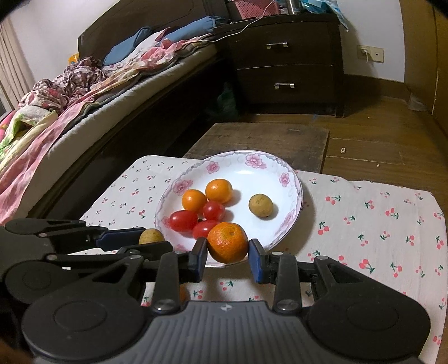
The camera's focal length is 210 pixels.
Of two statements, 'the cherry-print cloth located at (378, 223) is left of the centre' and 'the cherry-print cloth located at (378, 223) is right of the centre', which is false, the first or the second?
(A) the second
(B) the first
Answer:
B
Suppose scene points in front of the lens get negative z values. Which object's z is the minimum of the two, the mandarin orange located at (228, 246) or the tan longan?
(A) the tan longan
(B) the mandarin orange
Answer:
A
